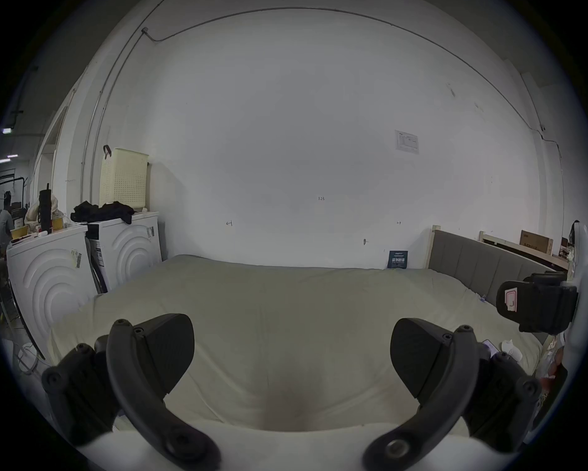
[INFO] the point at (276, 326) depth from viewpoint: 558 mm
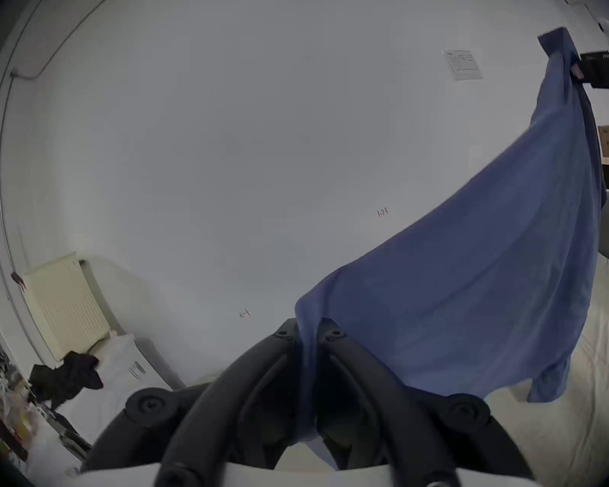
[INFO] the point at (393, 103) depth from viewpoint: 631 mm
